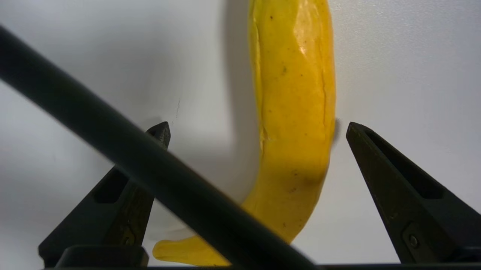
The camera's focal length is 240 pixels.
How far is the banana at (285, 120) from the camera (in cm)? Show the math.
Actual span ≈ 3.2 cm
Opposite edges: (258, 119), (334, 122)
Apparent span = √((334 - 258)² + (122 - 119)²) = 76 px
Depth = focal length · actual span / apparent span = 240 · 3.2 / 76 = 10.1 cm
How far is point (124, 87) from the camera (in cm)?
13.3
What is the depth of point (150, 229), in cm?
19.0
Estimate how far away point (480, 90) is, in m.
0.12
